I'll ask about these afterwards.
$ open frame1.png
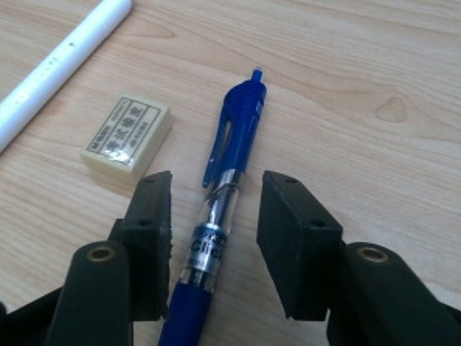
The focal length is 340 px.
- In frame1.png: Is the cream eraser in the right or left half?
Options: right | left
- left
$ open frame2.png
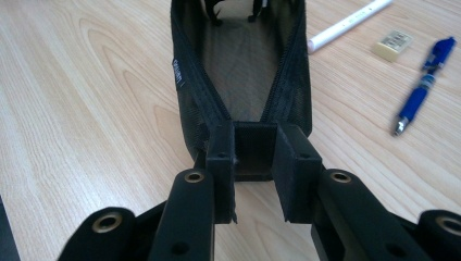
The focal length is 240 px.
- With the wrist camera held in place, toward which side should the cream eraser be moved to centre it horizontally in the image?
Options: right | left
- left
